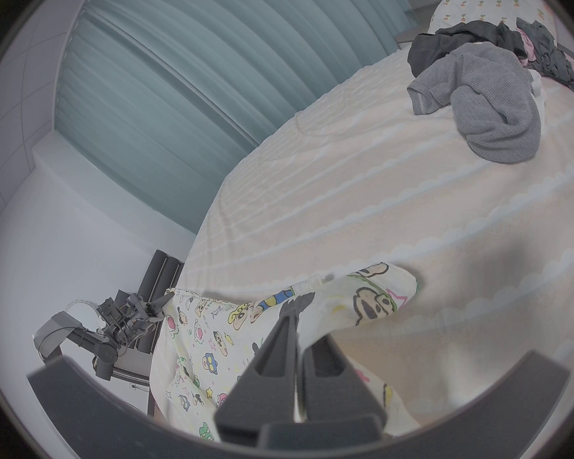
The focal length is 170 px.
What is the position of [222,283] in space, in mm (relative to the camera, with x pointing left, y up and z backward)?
(167, -140, -413)

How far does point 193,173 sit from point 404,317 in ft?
6.164

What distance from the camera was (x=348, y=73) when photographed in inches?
32.09

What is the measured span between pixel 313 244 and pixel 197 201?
192.7 cm

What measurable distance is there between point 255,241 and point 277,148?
0.486 metres

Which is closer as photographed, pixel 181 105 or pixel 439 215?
pixel 439 215

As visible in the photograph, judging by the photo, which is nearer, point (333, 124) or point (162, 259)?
point (333, 124)

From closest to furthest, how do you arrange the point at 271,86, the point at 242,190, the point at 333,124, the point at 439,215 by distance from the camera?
the point at 439,215, the point at 333,124, the point at 242,190, the point at 271,86

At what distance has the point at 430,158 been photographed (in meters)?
0.181

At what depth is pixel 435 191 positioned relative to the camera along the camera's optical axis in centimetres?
16.1

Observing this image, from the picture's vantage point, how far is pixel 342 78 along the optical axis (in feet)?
2.776

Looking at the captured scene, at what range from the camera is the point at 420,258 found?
144 millimetres

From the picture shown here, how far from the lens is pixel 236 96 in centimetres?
98.9

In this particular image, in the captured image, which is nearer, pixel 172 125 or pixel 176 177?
pixel 172 125

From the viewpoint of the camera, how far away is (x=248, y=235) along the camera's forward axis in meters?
0.451

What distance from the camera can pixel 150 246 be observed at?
5.848ft

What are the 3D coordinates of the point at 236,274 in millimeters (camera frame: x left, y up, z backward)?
(121, -107, -390)

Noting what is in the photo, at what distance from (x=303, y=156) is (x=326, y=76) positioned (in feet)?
2.970

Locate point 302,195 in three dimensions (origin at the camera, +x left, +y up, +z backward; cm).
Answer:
(-3.4, 7.5, -36.5)

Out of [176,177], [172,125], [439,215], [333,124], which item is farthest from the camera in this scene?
[176,177]

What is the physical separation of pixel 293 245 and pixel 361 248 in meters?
0.130

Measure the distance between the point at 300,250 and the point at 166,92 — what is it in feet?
5.238

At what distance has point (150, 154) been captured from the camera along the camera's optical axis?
1317 mm
